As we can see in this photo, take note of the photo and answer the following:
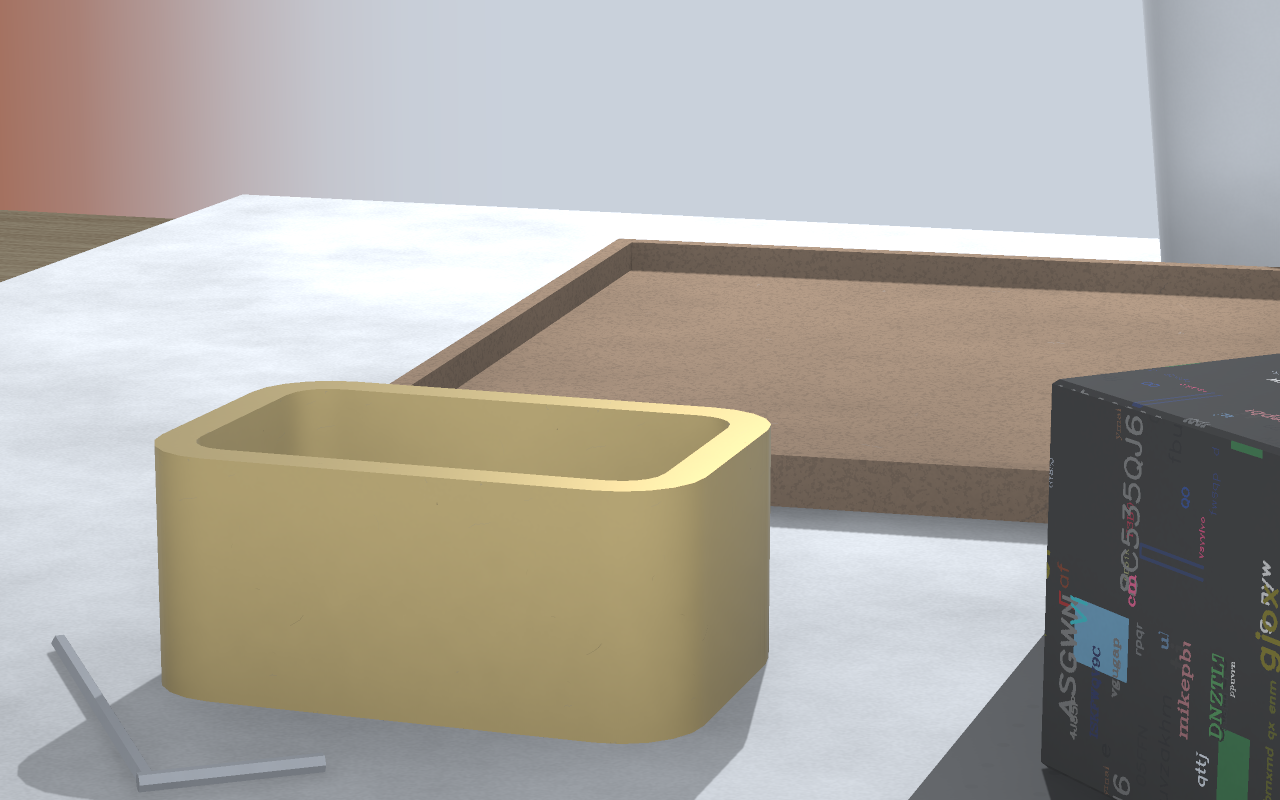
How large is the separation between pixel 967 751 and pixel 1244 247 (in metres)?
0.426

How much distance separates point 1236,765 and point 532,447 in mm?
163

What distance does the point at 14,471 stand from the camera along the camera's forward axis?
709mm

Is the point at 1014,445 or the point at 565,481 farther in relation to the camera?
the point at 1014,445

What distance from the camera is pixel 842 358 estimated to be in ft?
2.647

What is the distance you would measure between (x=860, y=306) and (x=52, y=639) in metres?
0.341

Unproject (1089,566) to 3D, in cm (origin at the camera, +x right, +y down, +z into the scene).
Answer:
(6.8, 2.5, 49.3)

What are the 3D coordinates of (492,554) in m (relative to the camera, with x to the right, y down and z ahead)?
(-0.024, 0.025, 0.526)

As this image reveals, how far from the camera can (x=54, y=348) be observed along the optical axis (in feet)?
2.761

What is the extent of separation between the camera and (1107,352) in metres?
0.815

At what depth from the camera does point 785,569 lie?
63.1 cm

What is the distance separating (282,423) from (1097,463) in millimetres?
166

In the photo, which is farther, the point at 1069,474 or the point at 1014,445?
the point at 1014,445

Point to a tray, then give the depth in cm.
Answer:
[466, 558], 52.7 cm

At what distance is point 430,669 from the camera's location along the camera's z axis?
1.750 feet

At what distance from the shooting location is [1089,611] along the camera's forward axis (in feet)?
1.621

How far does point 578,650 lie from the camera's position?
525 mm

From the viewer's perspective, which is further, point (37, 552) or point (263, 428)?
point (37, 552)
